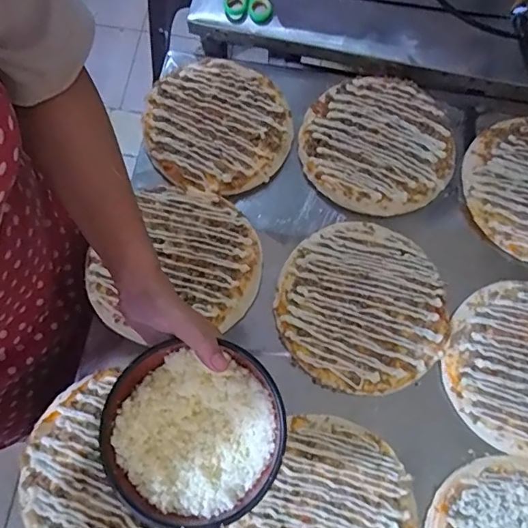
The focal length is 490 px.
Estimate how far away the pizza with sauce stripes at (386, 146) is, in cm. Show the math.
Opposite edges: (297, 146), (455, 146)
Actual span ≈ 20.7 cm
Apparent span = 455 - 297 = 158 px
Depth = focal length · actual span / apparent span = 490 · 20.7 / 158 = 64.2 cm
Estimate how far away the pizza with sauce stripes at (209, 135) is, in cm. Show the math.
Opposite edges: (142, 126), (293, 126)
Actual span ≈ 20.1 cm
Apparent span = 293 - 142 = 151 px
Depth = focal length · actual span / apparent span = 490 · 20.1 / 151 = 65.2 cm
